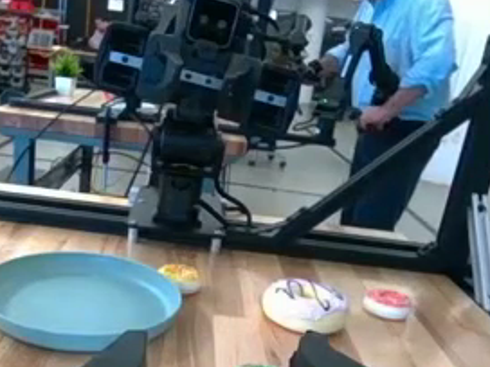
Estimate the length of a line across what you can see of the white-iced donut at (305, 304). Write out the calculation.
True span ≈ 8.3 cm
Edge pixels: (261, 302), (346, 309)
Span in pixels = √((346 - 261)² + (309 - 302)²) = 85 px
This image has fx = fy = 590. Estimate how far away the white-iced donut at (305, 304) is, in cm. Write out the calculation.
Depth = focal length · true span / span in pixels = 590 · 8.3 / 85 = 57.6 cm
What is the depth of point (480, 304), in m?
0.70
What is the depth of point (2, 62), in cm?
453.0
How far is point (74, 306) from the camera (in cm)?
55.9
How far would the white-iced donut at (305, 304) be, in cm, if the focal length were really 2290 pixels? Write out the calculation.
Depth = focal length · true span / span in pixels = 2290 · 8.3 / 85 = 223.6 cm
